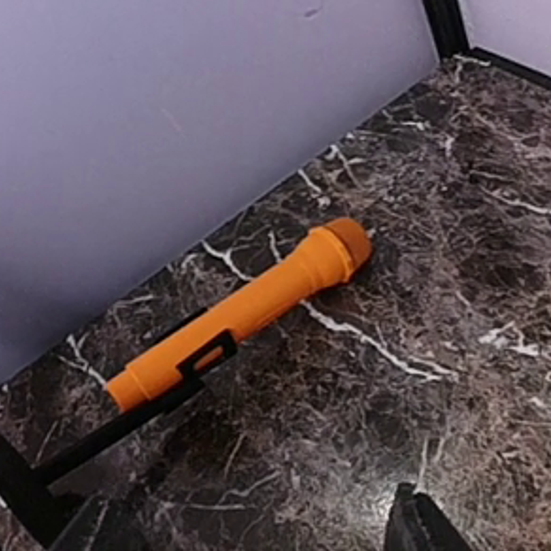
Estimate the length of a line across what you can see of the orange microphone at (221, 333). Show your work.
Actual size ~ 22.8 cm
Endpoints: (121, 407), (363, 230)
Size in the image = sqrt((363 - 121)**2 + (407 - 230)**2) = 300 px
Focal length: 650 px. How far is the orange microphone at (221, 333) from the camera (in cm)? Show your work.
Distance from the camera = focal length * actual size / size in the image = 650 * 22.8 / 300 = 49.4 cm
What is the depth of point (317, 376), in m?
0.465
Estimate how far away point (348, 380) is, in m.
0.452
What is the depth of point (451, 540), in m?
0.075
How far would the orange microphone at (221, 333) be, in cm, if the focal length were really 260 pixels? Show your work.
Distance from the camera = focal length * actual size / size in the image = 260 * 22.8 / 300 = 19.8 cm
